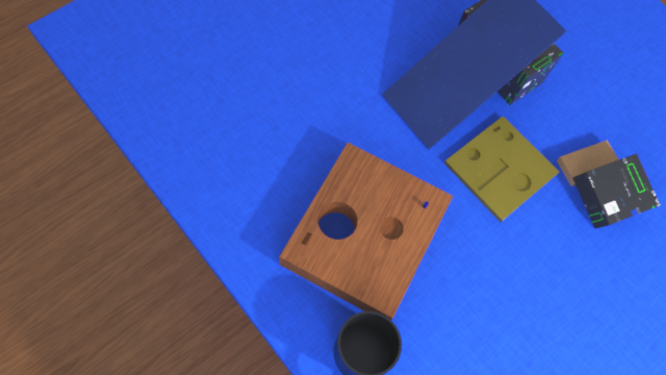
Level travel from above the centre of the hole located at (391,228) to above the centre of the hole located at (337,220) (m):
0.071
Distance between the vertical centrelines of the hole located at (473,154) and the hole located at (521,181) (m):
0.078
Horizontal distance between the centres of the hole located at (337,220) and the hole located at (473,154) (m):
0.232
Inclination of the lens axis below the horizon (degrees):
67
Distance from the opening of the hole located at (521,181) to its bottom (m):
0.004
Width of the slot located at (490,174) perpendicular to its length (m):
0.018
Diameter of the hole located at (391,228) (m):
0.032
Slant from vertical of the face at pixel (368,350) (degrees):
90
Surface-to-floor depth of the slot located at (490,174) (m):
0.003
